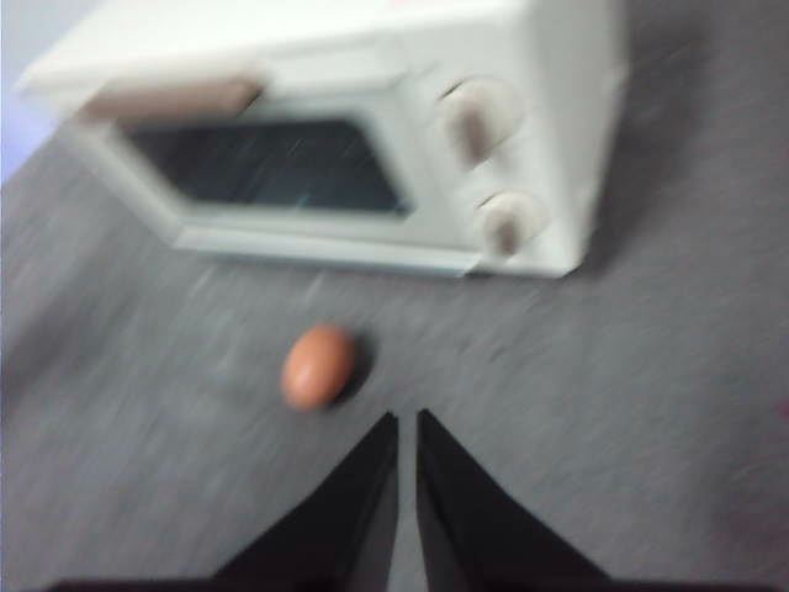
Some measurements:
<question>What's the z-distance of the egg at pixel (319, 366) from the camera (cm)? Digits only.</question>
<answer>35.9</answer>
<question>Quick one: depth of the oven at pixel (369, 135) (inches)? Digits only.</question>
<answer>12.4</answer>
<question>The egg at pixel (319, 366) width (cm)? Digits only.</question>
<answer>4.2</answer>
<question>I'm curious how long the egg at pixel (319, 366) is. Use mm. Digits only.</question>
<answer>62</answer>
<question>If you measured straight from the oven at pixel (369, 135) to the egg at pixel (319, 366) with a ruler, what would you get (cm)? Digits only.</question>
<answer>14.8</answer>
